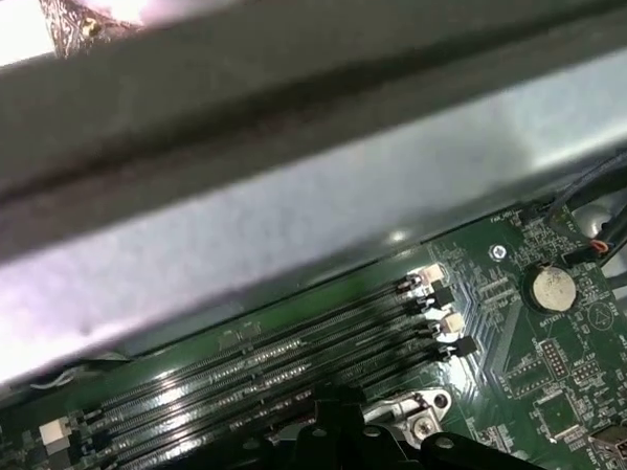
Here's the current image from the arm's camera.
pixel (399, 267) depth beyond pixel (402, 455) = 85 millimeters
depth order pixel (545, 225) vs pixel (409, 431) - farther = Pixel (545, 225)
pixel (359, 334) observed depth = 174 millimeters
